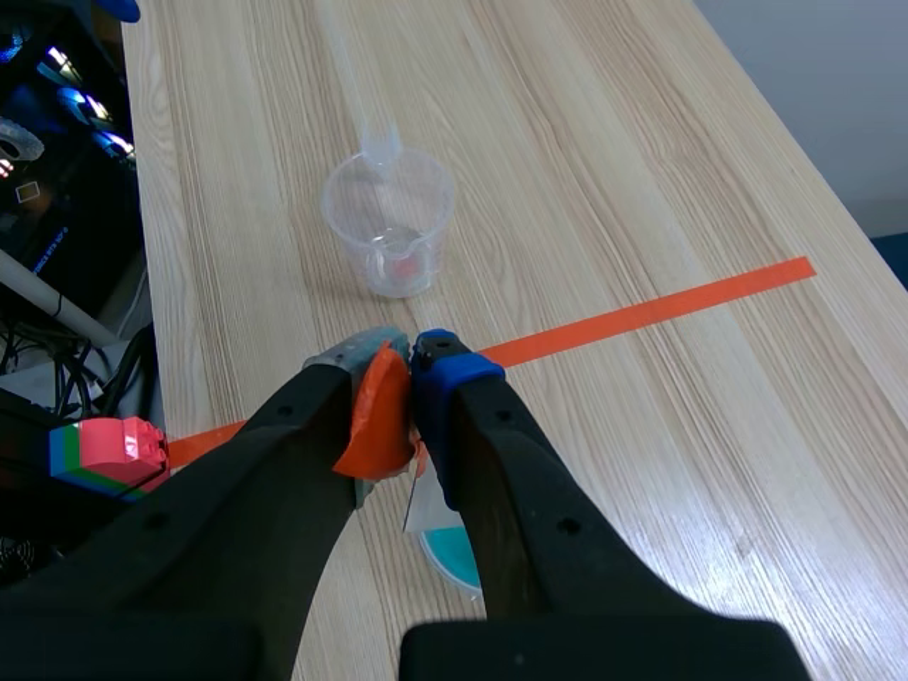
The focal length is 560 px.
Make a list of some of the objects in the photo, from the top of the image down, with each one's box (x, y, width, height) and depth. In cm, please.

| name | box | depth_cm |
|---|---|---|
| black computer case | [0, 0, 142, 315] | 110.8 |
| clear plastic cup | [322, 148, 132, 150] | 48.0 |
| orange tape strip | [169, 257, 647, 210] | 43.9 |
| teal round container | [420, 526, 62, 71] | 36.7 |

